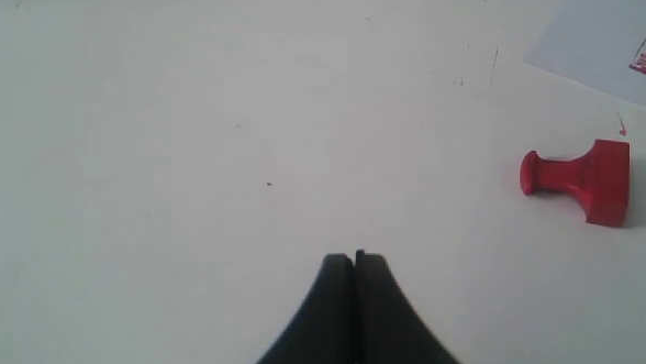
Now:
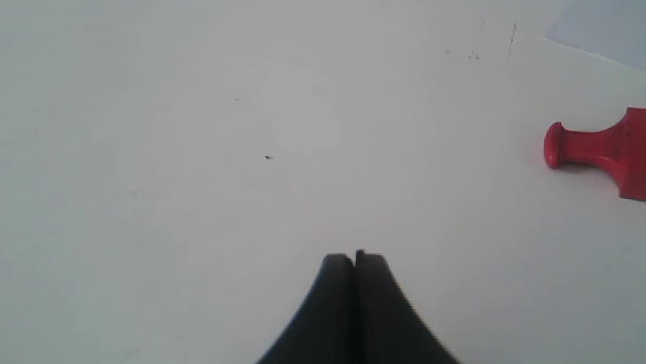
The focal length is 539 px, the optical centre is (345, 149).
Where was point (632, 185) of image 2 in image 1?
[596, 212]
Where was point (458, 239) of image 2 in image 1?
[440, 263]
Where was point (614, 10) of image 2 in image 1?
[590, 34]
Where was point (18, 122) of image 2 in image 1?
[32, 149]
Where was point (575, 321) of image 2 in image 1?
[541, 340]
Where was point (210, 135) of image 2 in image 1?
[213, 162]
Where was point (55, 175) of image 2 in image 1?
[71, 202]
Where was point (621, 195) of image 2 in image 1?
[587, 221]
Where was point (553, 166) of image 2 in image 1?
[527, 193]
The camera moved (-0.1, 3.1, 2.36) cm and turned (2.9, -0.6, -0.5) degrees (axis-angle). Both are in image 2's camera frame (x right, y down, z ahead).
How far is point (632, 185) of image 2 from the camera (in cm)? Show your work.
In image 1: (596, 212)
Lens distortion: small
Without the rotation = (596, 212) rotated by (-2.9, 0.6, 0.5) degrees = (604, 242)
Disparity in y = 242 − 185 = 57 px
Pixels from centre = 242 − 149 = 93 px
Depth = (focal length × move down − pixels from centre × move ahead) ÷ disparity = (539 × 3.1 − 93 × 2.36) ÷ 57 = (1670.9 − 219.48) ÷ 57 = 1451.42 ÷ 57 = 25.5 cm
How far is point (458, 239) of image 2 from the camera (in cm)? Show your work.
In image 1: (440, 263)
Lens distortion: small
Without the rotation = (440, 263) rotated by (-2.9, 0.6, 0.5) degrees = (446, 293)
Disparity in y = 293 − 239 = 54 px
Pixels from centre = 293 − 149 = 144 px
Depth = (focal length × move down − pixels from centre × move ahead) ÷ disparity = (539 × 3.1 − 144 × 2.36) ÷ 54 = (1670.9 − 339.84) ÷ 54 = 1331.06 ÷ 54 = 24.6 cm
